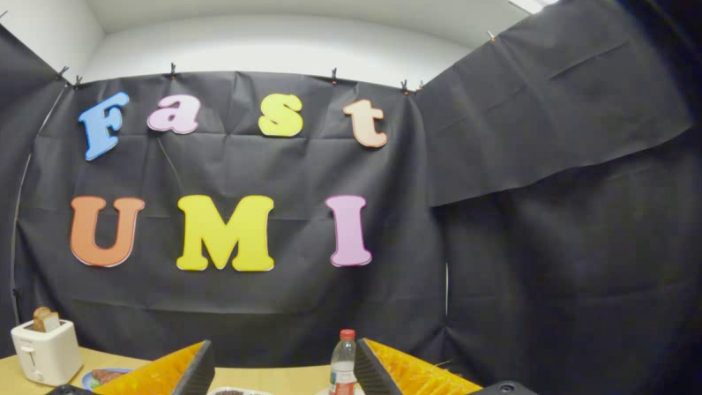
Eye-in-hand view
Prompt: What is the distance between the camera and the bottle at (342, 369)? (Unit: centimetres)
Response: Estimated at 49.0 centimetres.

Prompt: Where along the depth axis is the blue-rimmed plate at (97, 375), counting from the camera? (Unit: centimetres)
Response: Looks like 32.5 centimetres.

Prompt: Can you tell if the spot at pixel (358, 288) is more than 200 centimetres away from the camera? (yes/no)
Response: No.

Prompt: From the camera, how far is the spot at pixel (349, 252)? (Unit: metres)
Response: It's 1.062 metres away.

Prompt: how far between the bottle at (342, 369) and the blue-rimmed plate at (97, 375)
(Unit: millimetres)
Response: Approximately 607 millimetres.

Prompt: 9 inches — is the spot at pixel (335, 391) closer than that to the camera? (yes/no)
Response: No.

